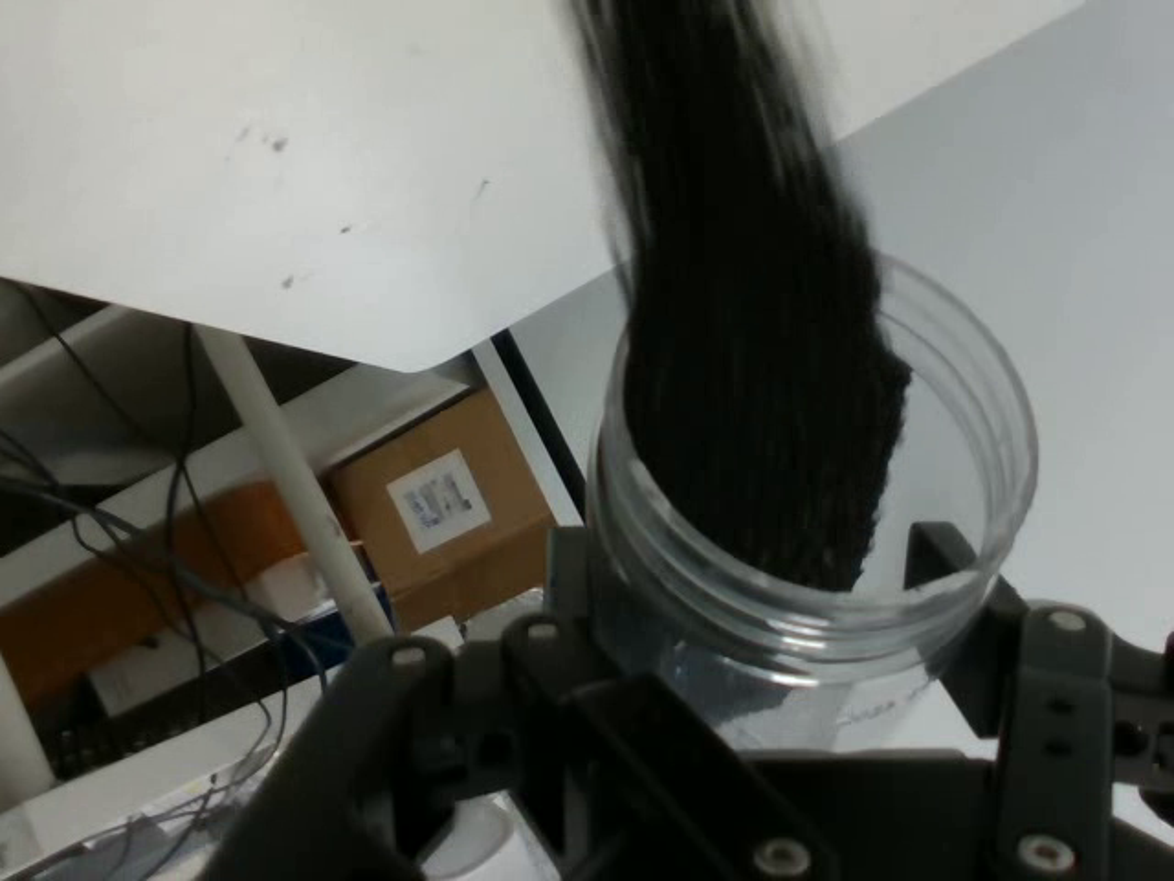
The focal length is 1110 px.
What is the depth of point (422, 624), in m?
1.349
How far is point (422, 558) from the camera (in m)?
1.348
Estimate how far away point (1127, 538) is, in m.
0.856
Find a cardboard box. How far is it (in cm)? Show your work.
Position in the image: (446, 509)
Endpoints: (407, 433), (493, 605)
Apparent span = sqrt((493 - 407)^2 + (605 - 433)^2) = 192 px
Actual span ≈ 23.2 cm
Depth = focal length * actual span / apparent span = 1110 * 23.2 / 192 = 134.1 cm
